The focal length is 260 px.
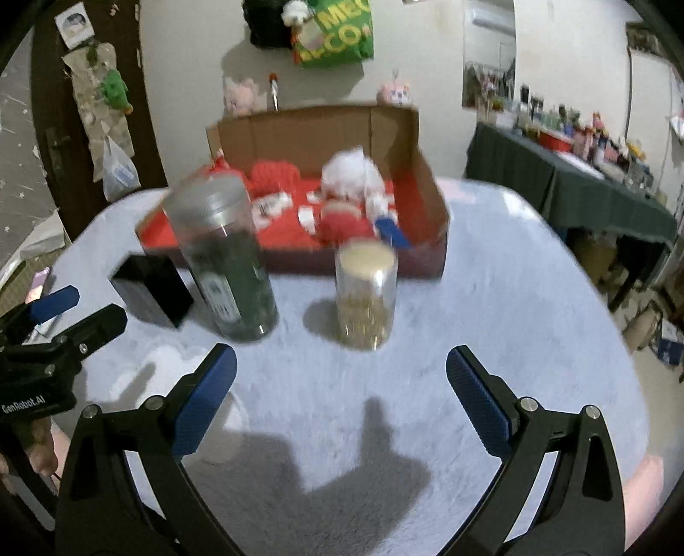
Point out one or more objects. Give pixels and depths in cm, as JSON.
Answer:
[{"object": "white-and-red doll", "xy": [351, 188], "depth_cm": 35.2}]

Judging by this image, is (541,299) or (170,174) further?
(170,174)

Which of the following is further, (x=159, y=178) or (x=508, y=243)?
(x=159, y=178)

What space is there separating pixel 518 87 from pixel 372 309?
1.464 meters

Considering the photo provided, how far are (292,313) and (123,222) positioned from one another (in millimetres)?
468

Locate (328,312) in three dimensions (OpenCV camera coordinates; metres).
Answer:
(-0.010, 0.034, 0.229)

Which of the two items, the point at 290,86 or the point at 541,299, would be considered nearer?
the point at 541,299

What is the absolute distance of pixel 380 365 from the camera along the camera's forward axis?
0.188 meters

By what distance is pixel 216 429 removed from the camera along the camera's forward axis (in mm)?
149

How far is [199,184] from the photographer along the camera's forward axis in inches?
6.28

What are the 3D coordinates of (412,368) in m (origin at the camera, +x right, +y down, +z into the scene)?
(0.055, 0.071, 0.184)

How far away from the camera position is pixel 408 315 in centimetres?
22.1

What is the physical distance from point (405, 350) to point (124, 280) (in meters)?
0.254

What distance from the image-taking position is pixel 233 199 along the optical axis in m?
0.143

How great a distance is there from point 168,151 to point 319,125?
1454 mm

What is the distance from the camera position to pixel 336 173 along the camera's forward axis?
14.00 inches

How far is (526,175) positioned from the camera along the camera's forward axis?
2.255ft

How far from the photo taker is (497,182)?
0.911m
